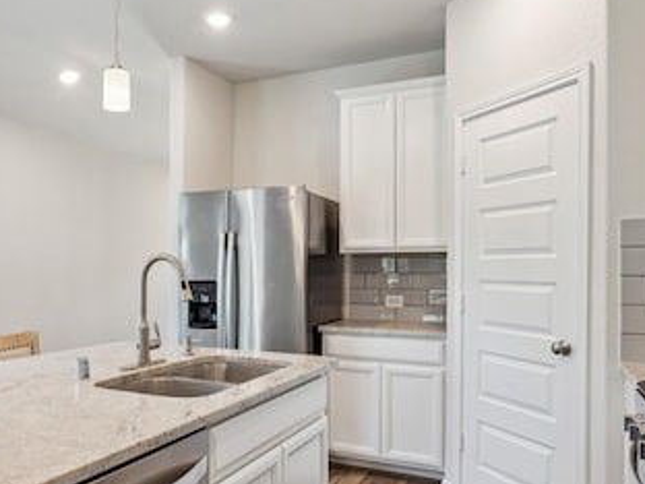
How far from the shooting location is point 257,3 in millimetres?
3205

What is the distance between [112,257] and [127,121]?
4.75ft

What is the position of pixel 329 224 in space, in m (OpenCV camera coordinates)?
(0.02, -0.11, 3.80)

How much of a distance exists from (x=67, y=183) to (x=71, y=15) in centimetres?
221

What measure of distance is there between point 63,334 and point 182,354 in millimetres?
3229

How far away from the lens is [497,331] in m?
2.88

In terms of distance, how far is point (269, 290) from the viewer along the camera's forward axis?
11.3 ft

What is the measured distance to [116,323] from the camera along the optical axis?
5602mm

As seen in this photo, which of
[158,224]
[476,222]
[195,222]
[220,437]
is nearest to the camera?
[220,437]

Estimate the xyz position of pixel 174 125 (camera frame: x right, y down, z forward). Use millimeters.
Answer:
(-1062, -811, 3828)

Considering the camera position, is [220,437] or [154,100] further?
[154,100]

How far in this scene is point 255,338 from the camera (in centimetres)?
343

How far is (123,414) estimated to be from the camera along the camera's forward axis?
4.21ft

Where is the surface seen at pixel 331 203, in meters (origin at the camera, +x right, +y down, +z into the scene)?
(0.03, -0.25, 3.83)

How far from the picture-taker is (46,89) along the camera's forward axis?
13.6ft

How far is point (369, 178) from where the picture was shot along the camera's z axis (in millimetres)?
3760

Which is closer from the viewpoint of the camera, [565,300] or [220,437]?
[220,437]

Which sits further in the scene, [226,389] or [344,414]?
[344,414]

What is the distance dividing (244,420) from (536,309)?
1629 millimetres

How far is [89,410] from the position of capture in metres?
1.31

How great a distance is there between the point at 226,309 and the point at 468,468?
167 cm

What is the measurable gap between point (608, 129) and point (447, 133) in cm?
98

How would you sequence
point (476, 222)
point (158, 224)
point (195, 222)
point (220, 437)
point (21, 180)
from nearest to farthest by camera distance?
point (220, 437) → point (476, 222) → point (195, 222) → point (21, 180) → point (158, 224)
